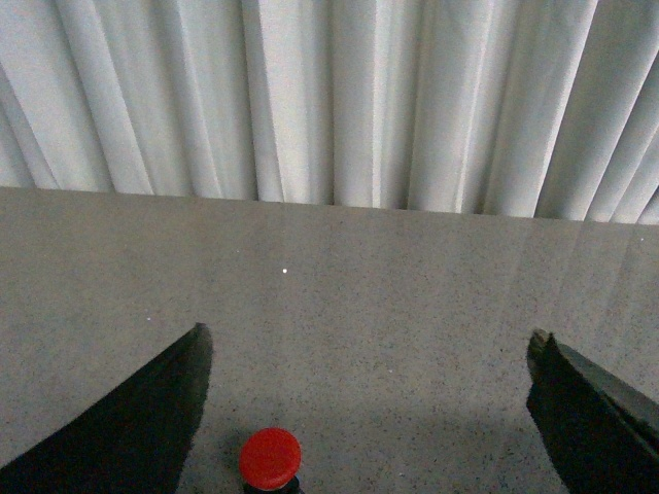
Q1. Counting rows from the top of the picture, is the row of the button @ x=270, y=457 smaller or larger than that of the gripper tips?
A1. Larger

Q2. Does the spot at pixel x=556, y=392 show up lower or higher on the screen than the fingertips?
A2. Lower

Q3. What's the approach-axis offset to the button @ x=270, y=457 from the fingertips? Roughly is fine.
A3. 0.08 m

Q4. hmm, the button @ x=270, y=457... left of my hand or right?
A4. Left

